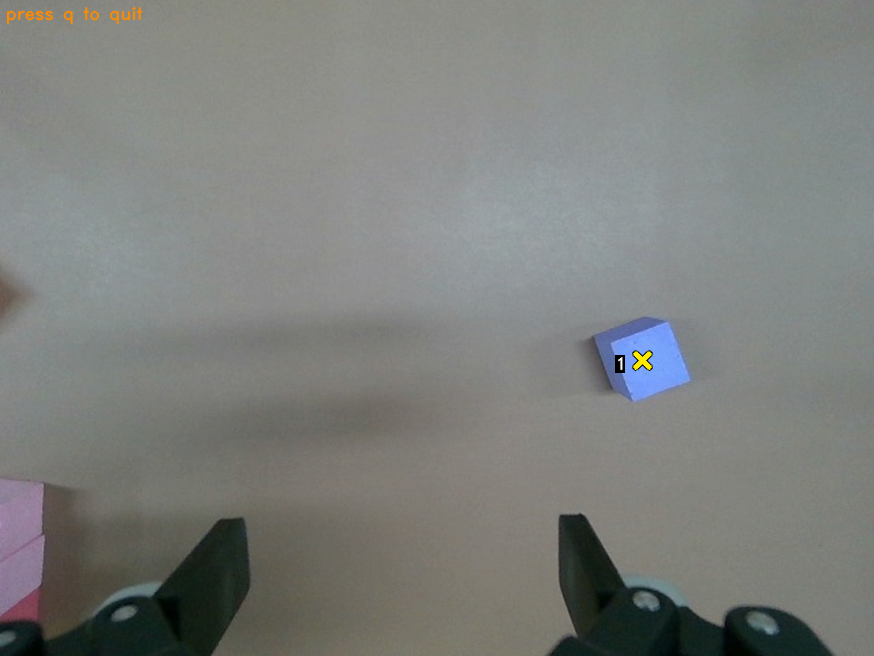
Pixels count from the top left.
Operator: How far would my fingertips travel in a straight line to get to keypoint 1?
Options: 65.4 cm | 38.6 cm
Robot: 38.6 cm
